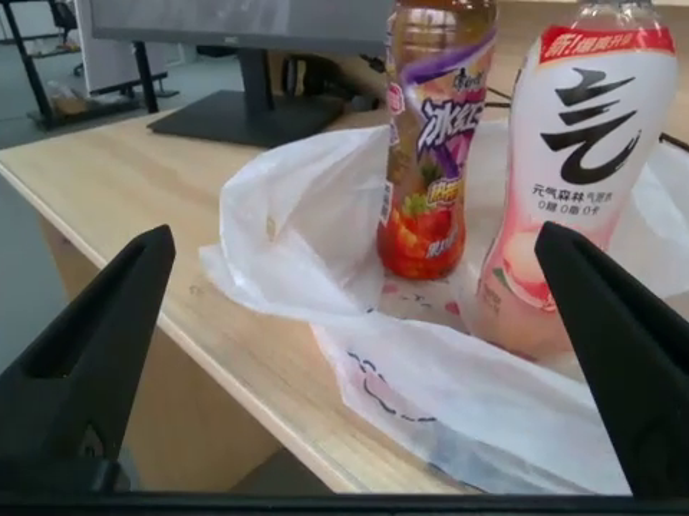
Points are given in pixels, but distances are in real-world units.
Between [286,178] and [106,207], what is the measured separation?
23.1 centimetres

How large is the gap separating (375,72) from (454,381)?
1.942 ft

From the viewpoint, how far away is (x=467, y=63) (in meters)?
0.265

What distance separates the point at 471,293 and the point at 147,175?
0.375 m

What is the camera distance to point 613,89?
0.197 meters

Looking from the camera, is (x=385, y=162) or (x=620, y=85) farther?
(x=385, y=162)

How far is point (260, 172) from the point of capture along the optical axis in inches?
12.01

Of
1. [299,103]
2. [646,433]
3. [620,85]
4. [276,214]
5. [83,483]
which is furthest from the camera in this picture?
[299,103]

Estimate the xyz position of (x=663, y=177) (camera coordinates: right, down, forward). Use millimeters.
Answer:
(210, -54, 316)

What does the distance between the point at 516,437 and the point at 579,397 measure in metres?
0.032

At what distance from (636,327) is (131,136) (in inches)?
26.18

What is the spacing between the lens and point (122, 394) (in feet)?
0.295

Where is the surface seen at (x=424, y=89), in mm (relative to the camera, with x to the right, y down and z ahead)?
(46, -98, 273)

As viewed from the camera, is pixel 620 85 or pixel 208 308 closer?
pixel 620 85

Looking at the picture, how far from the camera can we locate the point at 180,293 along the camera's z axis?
13.23 inches

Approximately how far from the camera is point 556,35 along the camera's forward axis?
8.20 inches

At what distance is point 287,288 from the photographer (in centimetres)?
26.7

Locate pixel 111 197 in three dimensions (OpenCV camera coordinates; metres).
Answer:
(-0.238, -0.062, 0.465)

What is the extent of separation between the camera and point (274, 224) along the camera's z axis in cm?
31.7

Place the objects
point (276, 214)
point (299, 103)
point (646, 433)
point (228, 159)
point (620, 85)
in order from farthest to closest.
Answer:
1. point (299, 103)
2. point (228, 159)
3. point (276, 214)
4. point (620, 85)
5. point (646, 433)

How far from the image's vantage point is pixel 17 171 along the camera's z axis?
52.7 cm

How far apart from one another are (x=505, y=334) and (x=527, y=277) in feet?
0.137

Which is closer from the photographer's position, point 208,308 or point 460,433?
point 460,433
